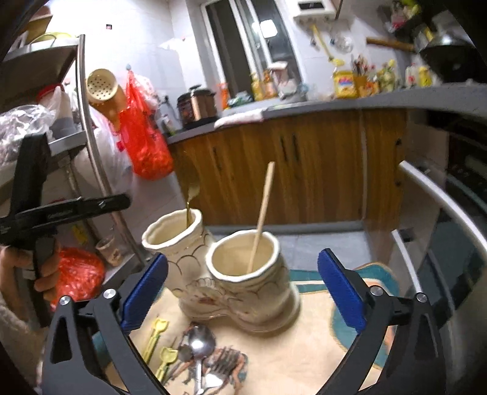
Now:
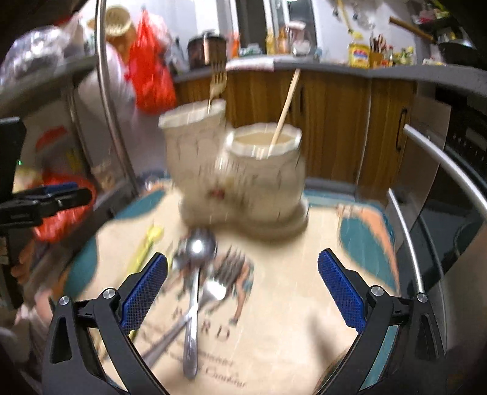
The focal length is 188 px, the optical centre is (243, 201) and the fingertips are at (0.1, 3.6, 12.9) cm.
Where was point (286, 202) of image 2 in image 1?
[271, 308]
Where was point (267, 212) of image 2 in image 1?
[255, 317]
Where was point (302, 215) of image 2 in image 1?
[293, 307]
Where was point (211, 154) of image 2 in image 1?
[196, 272]
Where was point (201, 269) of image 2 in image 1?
[202, 362]
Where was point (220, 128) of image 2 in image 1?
[202, 240]
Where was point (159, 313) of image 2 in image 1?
out of view
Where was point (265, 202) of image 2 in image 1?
[251, 311]
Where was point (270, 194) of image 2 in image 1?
[253, 305]
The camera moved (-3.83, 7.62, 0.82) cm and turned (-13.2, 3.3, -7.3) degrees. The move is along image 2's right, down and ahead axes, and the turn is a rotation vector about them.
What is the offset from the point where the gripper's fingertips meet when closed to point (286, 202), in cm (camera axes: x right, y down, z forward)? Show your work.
In image 1: (271, 308)
Lens distortion: too large to triangulate
Estimated depth ≈ 19.7 cm
Right of the camera = (x - centre x) × depth / focal length = (286 - 243) × 19.7 / 188 = 4.5 cm
Down from the camera = (y - centre y) × depth / focal length = (202 - 201) × 19.7 / 188 = 0.1 cm
From the fingertips = (right, down, depth) - fingertips = (4.5, 0.1, 19.7) - (0.1, 3.6, 12.9) = (4.4, -3.5, 6.8) cm
Between the fingers? no
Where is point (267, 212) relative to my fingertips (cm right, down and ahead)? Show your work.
In image 1: (255, 317)
Lens distortion: too large to triangulate
Estimated depth ≈ 20.2 cm
Right of the camera = (x - centre x) × depth / focal length = (267 - 243) × 20.2 / 188 = 2.6 cm
Down from the camera = (y - centre y) × depth / focal length = (212 - 201) × 20.2 / 188 = 1.2 cm
From the fingertips = (right, down, depth) - fingertips = (2.6, 1.2, 20.2) - (0.1, 3.6, 12.9) = (2.5, -2.4, 7.3) cm
Between the fingers? no
